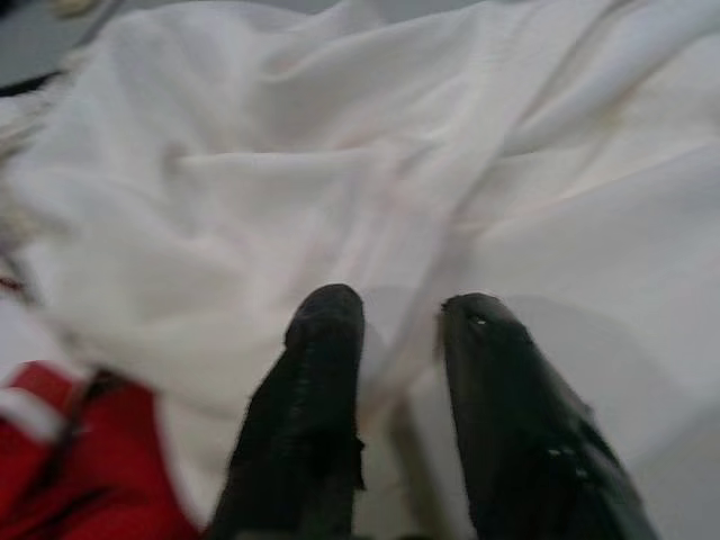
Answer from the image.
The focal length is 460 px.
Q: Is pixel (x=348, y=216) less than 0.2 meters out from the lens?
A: yes
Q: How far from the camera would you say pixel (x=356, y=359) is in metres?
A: 0.076
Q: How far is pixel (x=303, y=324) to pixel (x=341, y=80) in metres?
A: 0.086
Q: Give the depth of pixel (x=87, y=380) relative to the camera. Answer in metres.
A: 0.151
